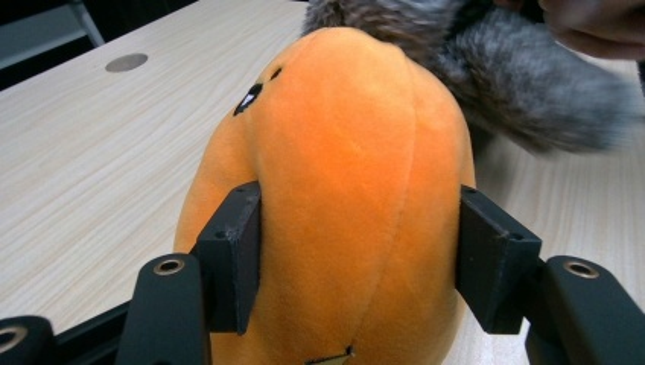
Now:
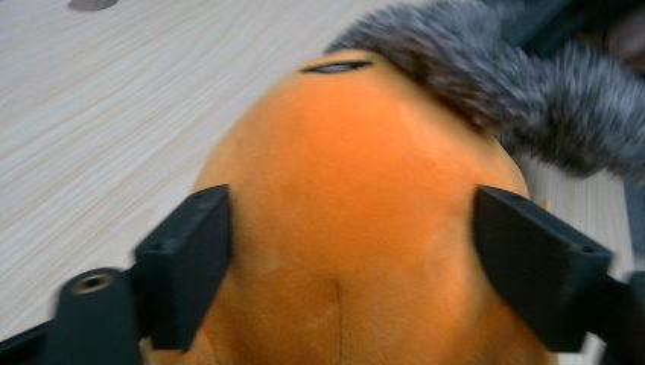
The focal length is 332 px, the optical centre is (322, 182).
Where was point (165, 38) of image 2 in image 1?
[184, 90]
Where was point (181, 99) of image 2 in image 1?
[194, 147]
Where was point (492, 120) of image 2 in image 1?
moved
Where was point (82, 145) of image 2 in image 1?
[103, 197]
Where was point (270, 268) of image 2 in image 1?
hidden
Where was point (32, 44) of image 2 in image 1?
[72, 106]
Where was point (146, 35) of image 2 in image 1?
[168, 88]
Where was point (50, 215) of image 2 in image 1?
[68, 266]
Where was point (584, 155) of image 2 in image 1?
moved
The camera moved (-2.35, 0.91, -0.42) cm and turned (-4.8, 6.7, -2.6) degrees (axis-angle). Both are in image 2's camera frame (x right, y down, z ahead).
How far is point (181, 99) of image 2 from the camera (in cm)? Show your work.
Same point in image 1: (194, 147)
Lens distortion: small
Corrected for the turn = (194, 147) rotated by (4.8, -6.7, 2.6) degrees = (147, 109)
Parallax in x = 147 - 181 = -34 px
Pixels from centre = 147 - 322 = -175 px
Depth = (focal length * move right - pixels from centre * move ahead) / parallax = (332 * (-2.35) - (-175) * (-0.42)) / (-34) = (-780.2 - 73.5) / (-34) = -853.7 / (-34) = 25.1 cm
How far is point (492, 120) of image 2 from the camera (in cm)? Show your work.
Same point in image 1: it moved, so can't triangulate
Depth: about 10.1 cm
